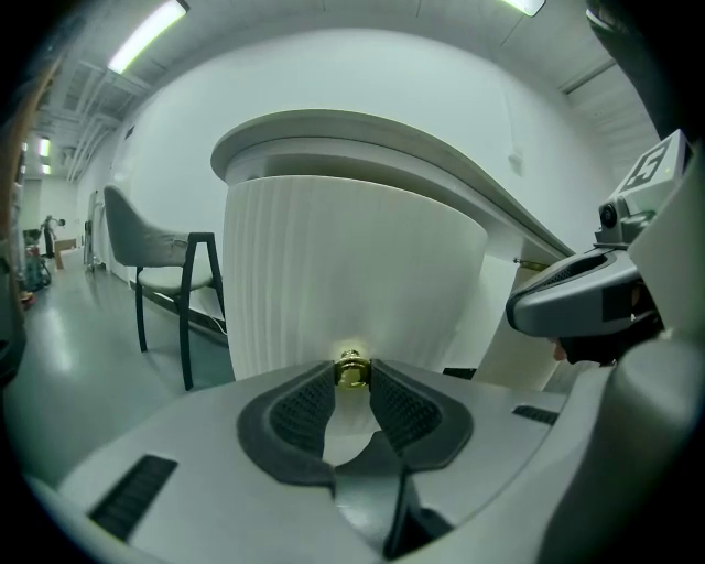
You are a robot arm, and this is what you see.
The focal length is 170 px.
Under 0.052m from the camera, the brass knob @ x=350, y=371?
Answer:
No
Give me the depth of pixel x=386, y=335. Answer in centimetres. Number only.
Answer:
12.9
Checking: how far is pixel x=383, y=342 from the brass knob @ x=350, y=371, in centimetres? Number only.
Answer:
3.6
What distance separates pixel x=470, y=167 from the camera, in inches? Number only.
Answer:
4.6
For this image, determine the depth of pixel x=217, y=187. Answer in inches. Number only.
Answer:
28.7
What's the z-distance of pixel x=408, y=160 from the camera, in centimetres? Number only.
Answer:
12.3
